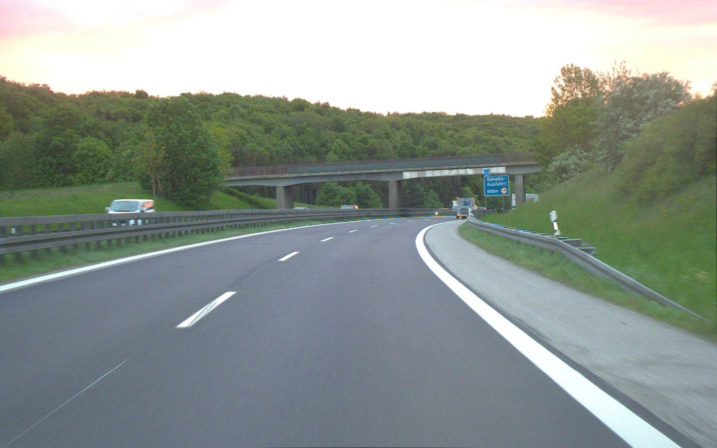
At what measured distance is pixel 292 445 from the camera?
8018 millimetres

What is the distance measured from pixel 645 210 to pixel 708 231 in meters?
13.9

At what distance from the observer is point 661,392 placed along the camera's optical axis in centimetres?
1044

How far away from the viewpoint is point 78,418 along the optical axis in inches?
353

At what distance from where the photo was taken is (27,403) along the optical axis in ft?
31.7

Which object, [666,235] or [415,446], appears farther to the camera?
[666,235]

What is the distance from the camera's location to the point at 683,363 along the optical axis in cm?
1228

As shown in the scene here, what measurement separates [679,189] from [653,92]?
101ft

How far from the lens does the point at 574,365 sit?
39.7 ft

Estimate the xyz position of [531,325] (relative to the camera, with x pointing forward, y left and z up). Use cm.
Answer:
(1592, -218, -131)

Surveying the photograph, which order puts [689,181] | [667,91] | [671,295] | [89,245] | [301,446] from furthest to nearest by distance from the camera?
[667,91] → [689,181] → [89,245] → [671,295] → [301,446]

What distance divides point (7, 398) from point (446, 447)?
3.67 meters

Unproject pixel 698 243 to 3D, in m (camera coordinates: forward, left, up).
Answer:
(28.44, -7.61, -0.53)

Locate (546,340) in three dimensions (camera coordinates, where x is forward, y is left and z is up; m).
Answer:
(14.21, -2.12, -1.33)

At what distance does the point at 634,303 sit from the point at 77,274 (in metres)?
11.8

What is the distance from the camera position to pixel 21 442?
8.04 metres

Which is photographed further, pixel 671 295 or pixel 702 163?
pixel 702 163

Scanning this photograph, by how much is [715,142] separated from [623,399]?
1389 inches

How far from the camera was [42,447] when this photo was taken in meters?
7.92

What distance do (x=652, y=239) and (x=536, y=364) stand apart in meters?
21.5

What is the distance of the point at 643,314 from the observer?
57.4ft

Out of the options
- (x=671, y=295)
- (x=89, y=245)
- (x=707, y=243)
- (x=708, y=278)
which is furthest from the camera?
(x=89, y=245)

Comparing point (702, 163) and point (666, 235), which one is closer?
point (666, 235)
